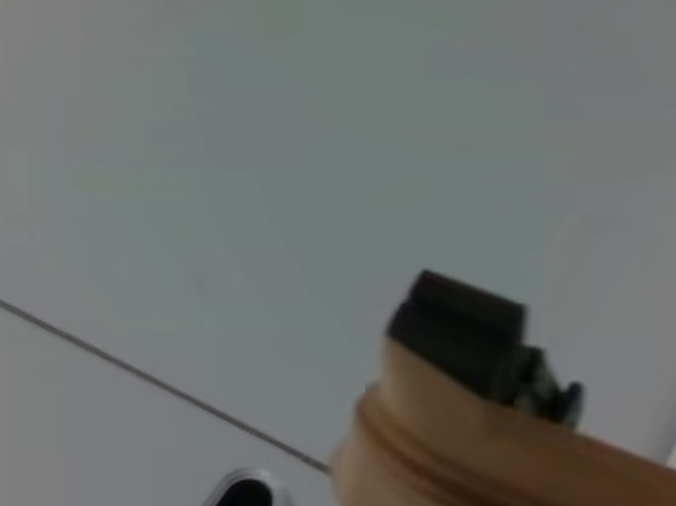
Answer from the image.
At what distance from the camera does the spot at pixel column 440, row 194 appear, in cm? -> 75.6
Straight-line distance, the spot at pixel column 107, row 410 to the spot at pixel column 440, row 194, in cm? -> 26.0
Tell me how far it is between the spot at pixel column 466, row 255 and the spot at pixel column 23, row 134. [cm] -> 30.2
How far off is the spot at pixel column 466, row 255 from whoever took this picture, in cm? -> 75.7
